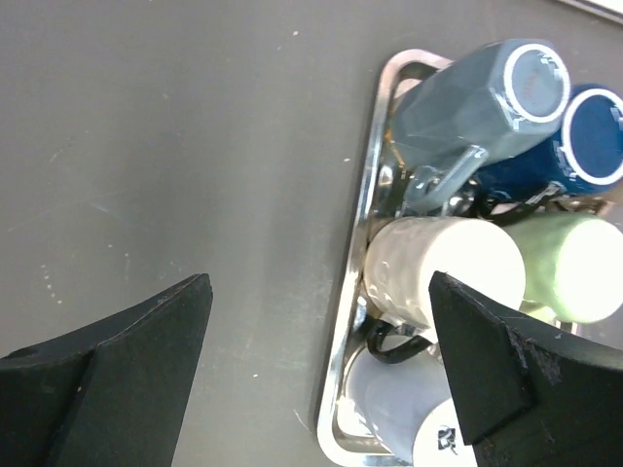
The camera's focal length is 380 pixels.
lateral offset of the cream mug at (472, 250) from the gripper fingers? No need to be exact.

Right 10 cm.

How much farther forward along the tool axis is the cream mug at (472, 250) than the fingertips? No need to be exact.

7 cm.

